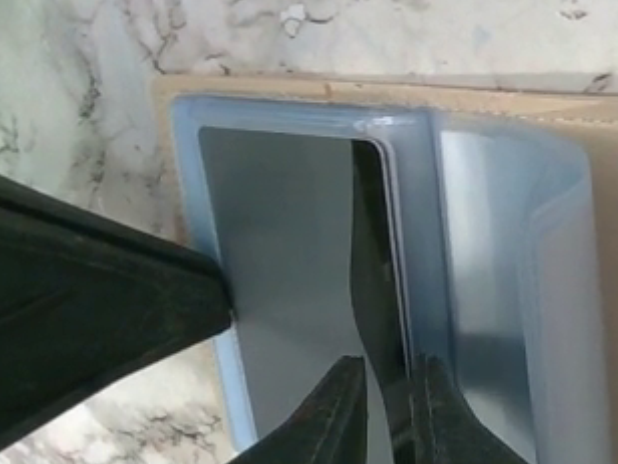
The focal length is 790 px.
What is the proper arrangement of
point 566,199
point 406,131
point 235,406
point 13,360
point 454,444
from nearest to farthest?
point 454,444
point 566,199
point 406,131
point 13,360
point 235,406

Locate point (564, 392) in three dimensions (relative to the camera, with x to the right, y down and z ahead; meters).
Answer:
(0.043, 0.027, 0.126)

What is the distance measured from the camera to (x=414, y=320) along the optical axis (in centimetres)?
14.7

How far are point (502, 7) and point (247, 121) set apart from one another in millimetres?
63

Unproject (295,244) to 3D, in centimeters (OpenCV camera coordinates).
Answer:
(-0.2, 0.3, 16.8)

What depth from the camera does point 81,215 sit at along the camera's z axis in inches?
6.97

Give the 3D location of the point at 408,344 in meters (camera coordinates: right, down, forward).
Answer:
(0.019, 0.022, 0.149)

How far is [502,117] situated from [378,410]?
66 millimetres

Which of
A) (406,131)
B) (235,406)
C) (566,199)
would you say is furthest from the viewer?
(235,406)

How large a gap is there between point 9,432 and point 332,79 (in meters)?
0.097

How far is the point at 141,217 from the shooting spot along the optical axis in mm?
225

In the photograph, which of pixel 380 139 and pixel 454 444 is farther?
pixel 380 139

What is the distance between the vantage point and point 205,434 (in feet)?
0.797

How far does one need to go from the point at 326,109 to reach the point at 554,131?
0.156ft

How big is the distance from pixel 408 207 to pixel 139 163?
98 millimetres

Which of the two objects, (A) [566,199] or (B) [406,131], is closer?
(A) [566,199]

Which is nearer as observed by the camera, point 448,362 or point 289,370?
point 448,362

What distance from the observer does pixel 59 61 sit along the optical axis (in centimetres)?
22.8

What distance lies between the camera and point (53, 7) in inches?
8.68

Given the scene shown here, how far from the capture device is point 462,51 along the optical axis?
13.3 cm

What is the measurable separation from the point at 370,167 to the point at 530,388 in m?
0.049

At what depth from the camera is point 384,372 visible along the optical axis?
0.509 ft

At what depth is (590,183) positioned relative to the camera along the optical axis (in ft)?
0.390
